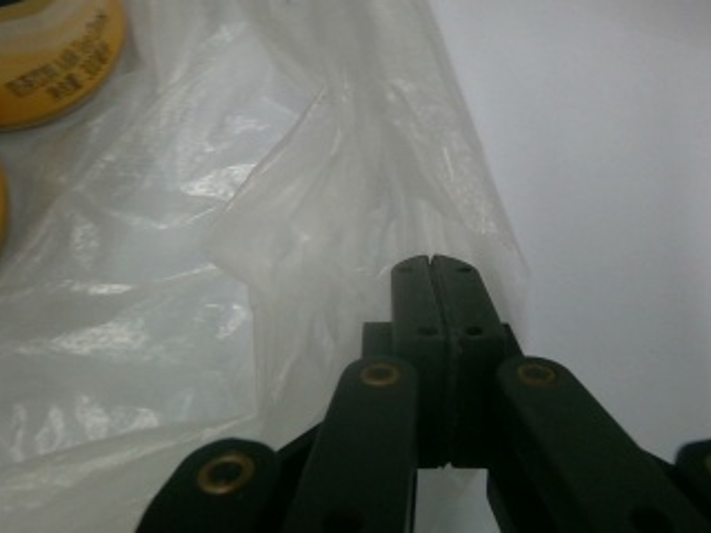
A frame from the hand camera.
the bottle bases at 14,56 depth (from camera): 121 mm.
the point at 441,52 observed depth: 136 mm.
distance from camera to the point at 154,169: 126 mm.
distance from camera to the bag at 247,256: 118 mm.
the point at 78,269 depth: 111 mm.
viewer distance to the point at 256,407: 102 mm.
